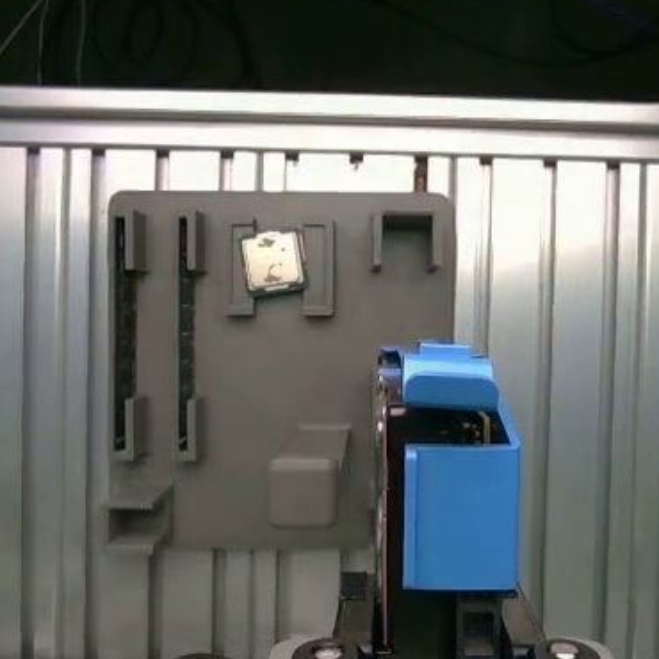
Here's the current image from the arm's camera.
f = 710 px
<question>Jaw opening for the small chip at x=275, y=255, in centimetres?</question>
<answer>3.5</answer>
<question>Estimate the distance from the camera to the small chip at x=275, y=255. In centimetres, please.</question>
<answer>41.2</answer>
